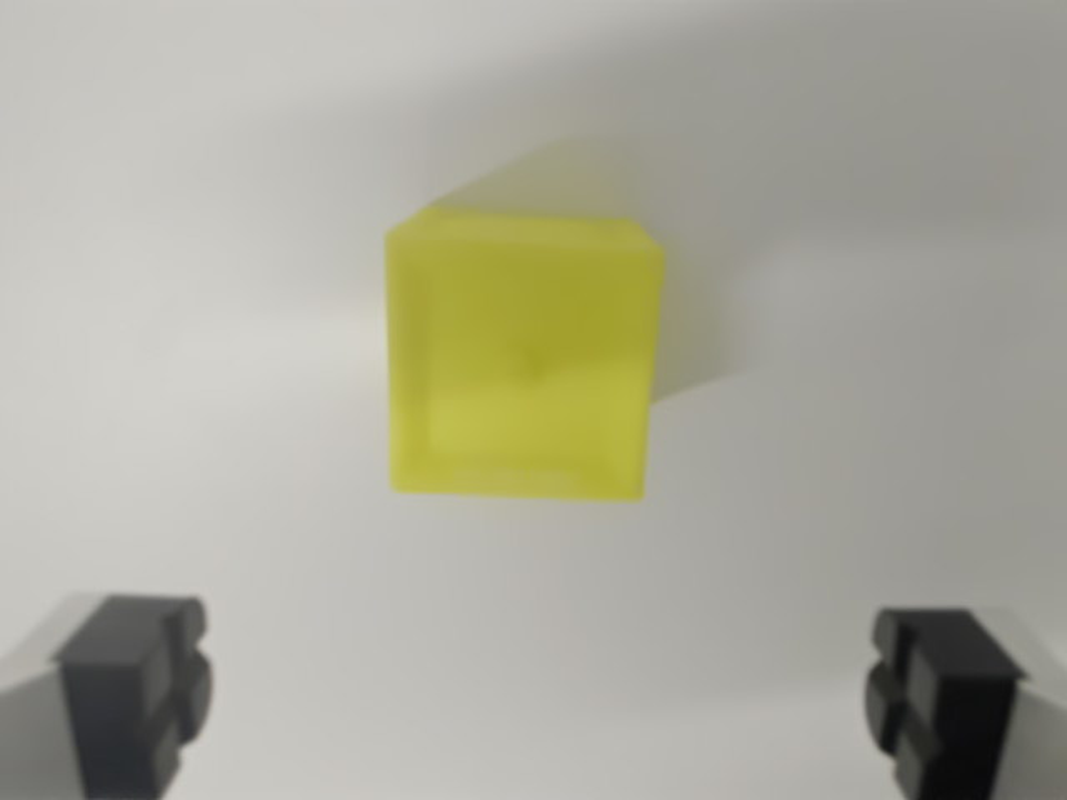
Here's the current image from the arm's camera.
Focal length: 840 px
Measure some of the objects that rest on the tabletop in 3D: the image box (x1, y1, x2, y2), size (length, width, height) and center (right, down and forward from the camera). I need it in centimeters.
yellow cube: [387, 207, 664, 500], [5.3, 5.2, 5.4], [-0.2, -1.4, 19.0] cm

